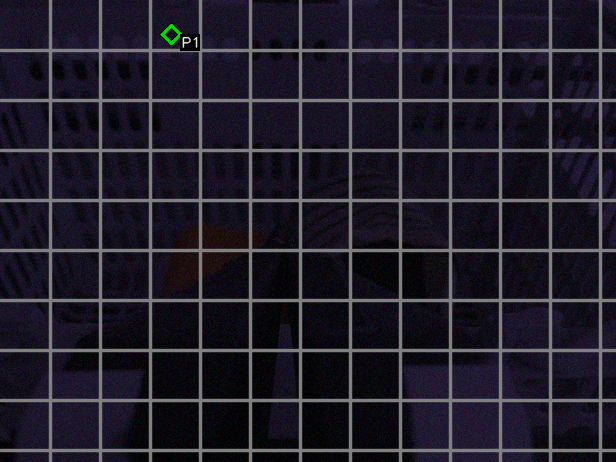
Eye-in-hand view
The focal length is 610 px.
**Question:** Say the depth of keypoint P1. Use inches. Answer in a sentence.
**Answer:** Keypoint P1 has a depth from the camera of 14 in.

